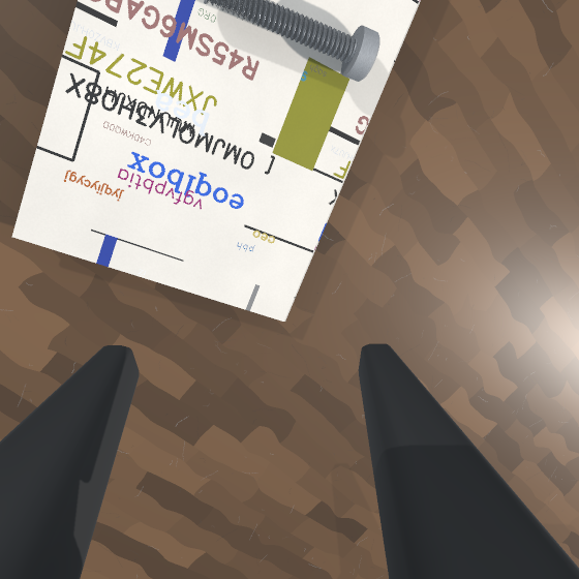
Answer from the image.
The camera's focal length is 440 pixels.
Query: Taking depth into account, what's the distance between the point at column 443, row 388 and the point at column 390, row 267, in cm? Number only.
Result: 9
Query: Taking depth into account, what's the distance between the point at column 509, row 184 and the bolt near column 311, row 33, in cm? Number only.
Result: 14
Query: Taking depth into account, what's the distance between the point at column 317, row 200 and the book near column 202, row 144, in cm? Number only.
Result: 6
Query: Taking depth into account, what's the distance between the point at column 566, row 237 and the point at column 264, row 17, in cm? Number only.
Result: 21
